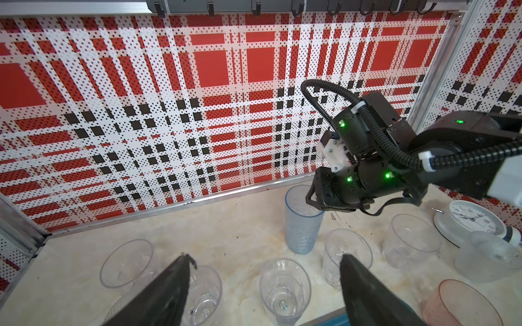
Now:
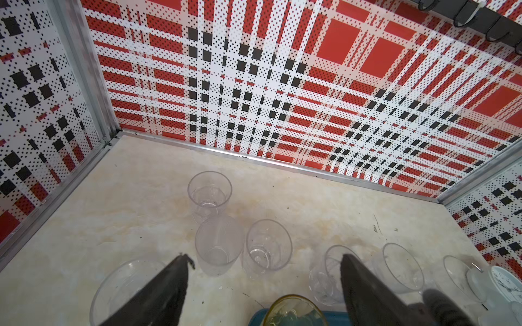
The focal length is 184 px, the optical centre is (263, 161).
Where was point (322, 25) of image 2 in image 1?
[188, 60]
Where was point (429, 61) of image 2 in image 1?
[304, 49]
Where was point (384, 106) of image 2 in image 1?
[292, 101]
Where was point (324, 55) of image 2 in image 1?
[207, 83]
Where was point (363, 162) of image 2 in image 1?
[307, 155]
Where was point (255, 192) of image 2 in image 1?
[201, 236]
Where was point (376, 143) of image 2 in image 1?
[307, 134]
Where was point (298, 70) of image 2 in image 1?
[192, 106]
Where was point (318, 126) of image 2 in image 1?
[244, 144]
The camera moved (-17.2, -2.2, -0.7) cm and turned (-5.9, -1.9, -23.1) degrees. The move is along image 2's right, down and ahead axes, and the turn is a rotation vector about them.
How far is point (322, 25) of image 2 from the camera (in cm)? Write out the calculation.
In image 1: (188, 60)
Lens distortion: small, but non-square pixels can throw off triangulation
Estimated depth ~ 38.4 cm
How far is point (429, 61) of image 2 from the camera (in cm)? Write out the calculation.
In image 1: (304, 49)
Lens distortion: small, but non-square pixels can throw off triangulation
Estimated depth ~ 43.1 cm
